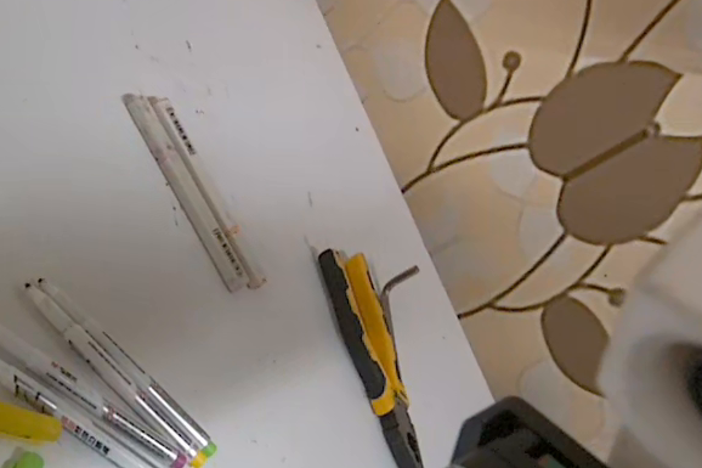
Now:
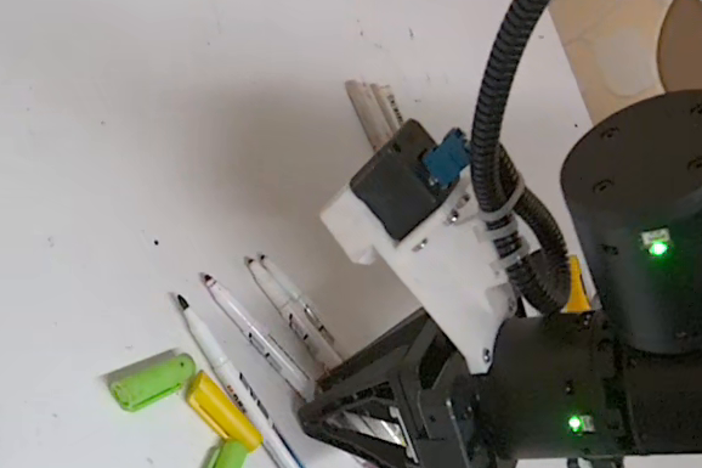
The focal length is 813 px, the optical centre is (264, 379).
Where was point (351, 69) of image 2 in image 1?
[128, 83]
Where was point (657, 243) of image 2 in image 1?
moved
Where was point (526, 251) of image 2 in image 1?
moved
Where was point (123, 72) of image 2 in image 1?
out of view
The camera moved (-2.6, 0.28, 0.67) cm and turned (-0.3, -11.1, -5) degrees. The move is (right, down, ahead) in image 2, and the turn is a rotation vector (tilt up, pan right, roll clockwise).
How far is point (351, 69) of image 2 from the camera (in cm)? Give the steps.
In image 1: (128, 83)
Lens distortion: small, but non-square pixels can throw off triangulation
Depth: about 52.9 cm
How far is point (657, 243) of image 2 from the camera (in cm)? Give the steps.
In image 1: it moved, so can't triangulate
Depth: about 24.3 cm
